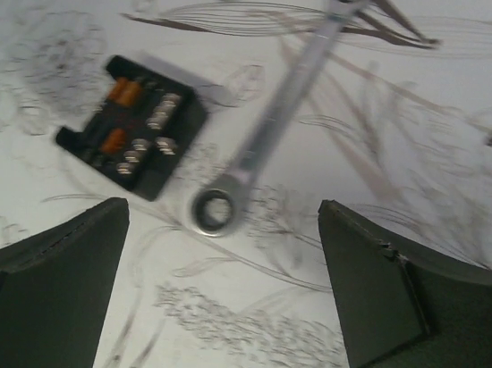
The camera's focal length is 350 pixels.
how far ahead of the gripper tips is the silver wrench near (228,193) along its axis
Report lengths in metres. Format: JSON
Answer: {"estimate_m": 0.056}
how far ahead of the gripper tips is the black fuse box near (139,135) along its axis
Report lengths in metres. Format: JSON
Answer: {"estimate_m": 0.099}
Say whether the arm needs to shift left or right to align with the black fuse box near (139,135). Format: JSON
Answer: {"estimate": "left"}
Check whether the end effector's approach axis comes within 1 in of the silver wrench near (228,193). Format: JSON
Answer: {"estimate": false}
